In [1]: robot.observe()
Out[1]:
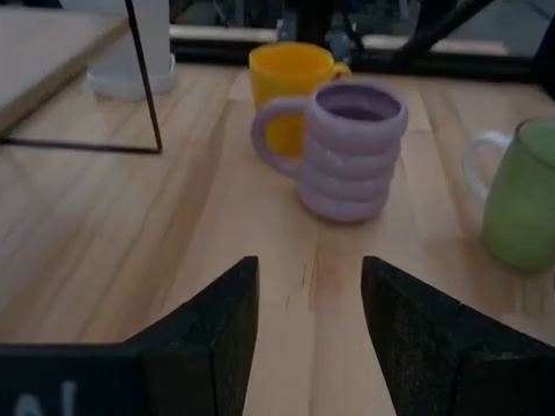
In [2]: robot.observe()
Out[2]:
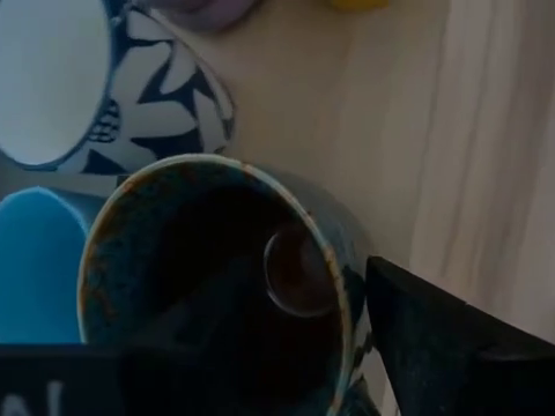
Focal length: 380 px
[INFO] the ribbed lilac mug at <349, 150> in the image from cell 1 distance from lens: 12 in
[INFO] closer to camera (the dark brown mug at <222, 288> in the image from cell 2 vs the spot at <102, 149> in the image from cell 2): the dark brown mug at <222, 288> in the image from cell 2
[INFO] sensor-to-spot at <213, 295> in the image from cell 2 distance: 3 in
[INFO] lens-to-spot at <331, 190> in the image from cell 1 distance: 13 in
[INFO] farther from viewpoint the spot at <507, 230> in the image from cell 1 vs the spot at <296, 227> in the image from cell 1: the spot at <296, 227> in the image from cell 1
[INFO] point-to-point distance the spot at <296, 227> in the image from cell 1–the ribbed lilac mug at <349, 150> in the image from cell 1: 4 in
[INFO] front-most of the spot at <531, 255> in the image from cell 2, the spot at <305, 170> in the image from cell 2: the spot at <305, 170> in the image from cell 2
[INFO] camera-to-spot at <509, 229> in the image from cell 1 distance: 11 in
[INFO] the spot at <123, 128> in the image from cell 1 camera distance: 19 in
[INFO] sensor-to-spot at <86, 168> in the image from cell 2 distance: 6 in
